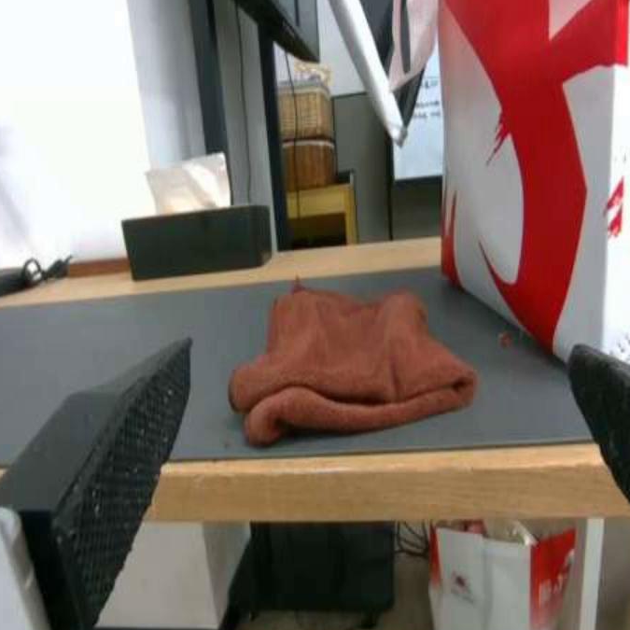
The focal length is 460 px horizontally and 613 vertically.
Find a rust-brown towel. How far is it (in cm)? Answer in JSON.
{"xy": [349, 371], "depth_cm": 24.9}
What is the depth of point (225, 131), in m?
1.019
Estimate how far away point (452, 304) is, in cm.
42.9
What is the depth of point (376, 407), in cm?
23.9
